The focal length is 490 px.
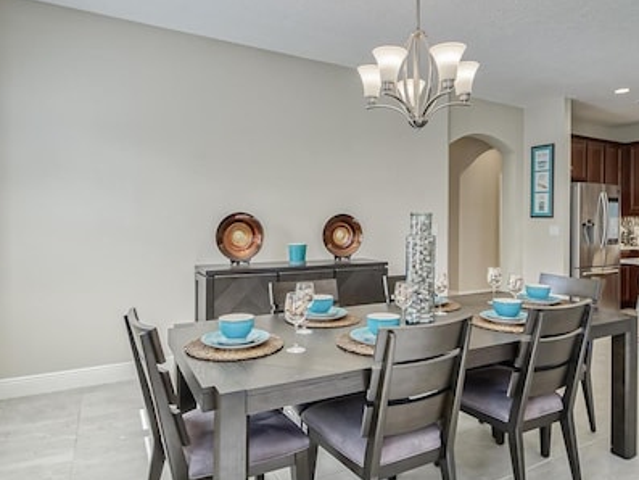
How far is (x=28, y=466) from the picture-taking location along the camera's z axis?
2.69 metres

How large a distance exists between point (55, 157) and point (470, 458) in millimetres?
3442

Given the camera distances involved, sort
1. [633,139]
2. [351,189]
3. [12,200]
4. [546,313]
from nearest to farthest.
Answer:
[546,313] < [12,200] < [351,189] < [633,139]

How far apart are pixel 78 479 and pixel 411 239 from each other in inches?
79.7

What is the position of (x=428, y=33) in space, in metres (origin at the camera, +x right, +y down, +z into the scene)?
(0.87, -1.64, 3.74)

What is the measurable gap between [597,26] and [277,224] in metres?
3.09

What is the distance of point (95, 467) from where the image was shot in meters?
2.66

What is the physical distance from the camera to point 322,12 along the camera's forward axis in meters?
3.47

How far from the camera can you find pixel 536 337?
1.97 m

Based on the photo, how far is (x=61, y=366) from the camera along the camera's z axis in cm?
381

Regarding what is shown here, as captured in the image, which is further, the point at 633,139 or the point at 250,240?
the point at 633,139

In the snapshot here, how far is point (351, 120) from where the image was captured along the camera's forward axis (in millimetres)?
4867

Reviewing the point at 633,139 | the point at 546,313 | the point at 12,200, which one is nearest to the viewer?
the point at 546,313

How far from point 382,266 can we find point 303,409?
2330 mm

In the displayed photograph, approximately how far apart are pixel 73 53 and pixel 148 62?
518 mm

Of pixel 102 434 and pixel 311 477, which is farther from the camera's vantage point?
pixel 102 434

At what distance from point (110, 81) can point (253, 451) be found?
3.13 m

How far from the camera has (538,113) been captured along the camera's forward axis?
5.95 m

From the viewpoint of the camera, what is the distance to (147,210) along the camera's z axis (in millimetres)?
4002

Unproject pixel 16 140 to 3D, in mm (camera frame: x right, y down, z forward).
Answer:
(-2103, -699, 3584)

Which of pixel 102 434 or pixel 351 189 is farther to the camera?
pixel 351 189

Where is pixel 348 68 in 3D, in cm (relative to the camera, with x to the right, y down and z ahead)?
(30, -172, 481)

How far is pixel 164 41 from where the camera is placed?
400cm
